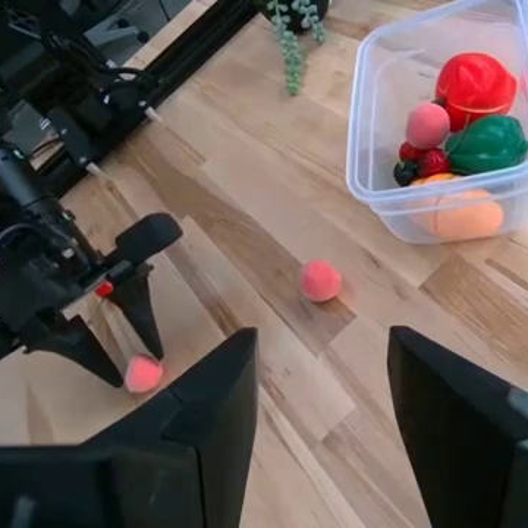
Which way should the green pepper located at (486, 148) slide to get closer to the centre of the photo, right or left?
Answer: left
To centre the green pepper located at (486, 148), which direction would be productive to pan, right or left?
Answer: right
